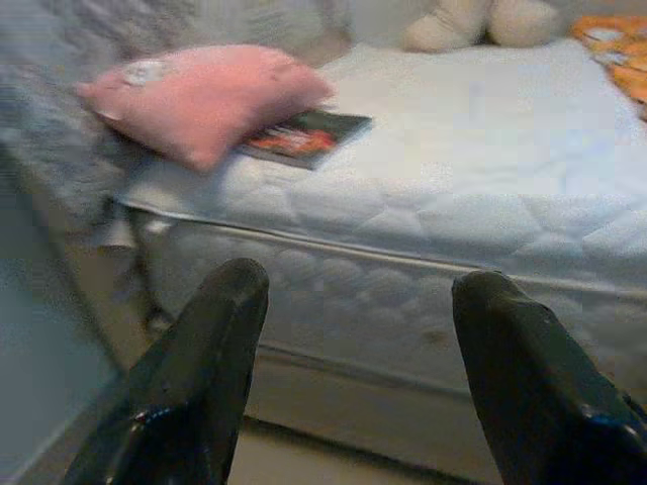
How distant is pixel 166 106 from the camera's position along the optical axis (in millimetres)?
601

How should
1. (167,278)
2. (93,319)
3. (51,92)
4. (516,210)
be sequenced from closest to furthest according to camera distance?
(516,210), (51,92), (167,278), (93,319)

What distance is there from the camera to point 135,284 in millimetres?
761

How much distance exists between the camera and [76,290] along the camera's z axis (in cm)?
82.6

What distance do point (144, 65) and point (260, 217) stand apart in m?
0.327

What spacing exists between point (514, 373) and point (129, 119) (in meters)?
0.658

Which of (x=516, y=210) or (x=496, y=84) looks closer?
(x=516, y=210)

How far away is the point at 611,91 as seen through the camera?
0.790 meters

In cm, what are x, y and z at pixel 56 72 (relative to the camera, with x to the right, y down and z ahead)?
(-41.4, -26.4, 63.0)

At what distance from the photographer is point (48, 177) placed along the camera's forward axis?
586mm

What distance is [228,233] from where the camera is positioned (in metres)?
0.628

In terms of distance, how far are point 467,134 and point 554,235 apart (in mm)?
254

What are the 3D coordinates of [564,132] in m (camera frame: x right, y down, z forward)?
(0.369, -0.174, 0.643)

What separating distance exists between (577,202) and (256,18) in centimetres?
92.1

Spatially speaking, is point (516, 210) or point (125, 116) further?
point (125, 116)

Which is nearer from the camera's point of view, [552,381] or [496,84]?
[552,381]

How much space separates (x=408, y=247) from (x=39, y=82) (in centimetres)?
57.9

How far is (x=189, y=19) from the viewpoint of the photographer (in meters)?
0.869

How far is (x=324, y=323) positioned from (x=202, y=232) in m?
0.235

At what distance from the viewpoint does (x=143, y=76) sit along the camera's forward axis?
638 millimetres

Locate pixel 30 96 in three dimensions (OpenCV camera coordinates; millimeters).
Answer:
(-415, -208, 577)

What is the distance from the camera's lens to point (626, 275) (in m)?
0.454

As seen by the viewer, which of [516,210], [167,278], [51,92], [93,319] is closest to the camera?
[516,210]
